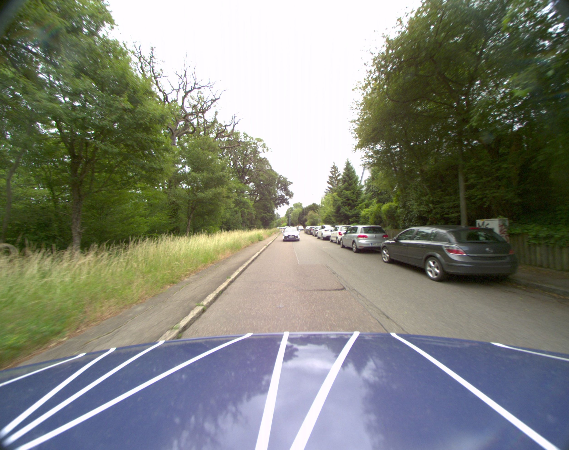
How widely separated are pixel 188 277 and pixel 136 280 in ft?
5.05

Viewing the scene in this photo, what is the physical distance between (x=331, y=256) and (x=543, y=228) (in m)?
7.17

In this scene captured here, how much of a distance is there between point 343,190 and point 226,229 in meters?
17.3

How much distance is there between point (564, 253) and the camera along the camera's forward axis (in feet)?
16.9

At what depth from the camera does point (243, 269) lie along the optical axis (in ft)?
25.1

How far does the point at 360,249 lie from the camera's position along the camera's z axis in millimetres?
10398

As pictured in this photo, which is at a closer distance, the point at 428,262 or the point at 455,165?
the point at 428,262

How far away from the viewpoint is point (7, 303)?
338cm

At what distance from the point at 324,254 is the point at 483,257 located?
23.5 ft

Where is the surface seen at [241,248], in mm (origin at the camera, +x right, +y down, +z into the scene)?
(-2794, 1565, 13790)

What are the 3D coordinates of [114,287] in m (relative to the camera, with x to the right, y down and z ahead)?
(-3.75, 1.37, 4.62)

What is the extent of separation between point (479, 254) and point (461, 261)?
364 millimetres

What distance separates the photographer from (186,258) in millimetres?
8220

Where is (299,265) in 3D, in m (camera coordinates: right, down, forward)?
(0.65, 1.70, 8.66)

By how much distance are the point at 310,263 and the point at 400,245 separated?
11.6ft

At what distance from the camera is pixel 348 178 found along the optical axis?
26.9m

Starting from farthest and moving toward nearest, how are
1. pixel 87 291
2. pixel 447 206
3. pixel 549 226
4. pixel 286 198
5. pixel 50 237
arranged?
pixel 286 198 → pixel 447 206 → pixel 50 237 → pixel 549 226 → pixel 87 291

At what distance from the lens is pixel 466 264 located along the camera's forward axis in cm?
466

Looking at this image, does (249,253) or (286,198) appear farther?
(286,198)

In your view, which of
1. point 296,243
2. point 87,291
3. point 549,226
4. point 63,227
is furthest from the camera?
point 296,243

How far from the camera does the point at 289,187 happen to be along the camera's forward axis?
6826cm

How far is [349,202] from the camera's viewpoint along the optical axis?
26.0 m
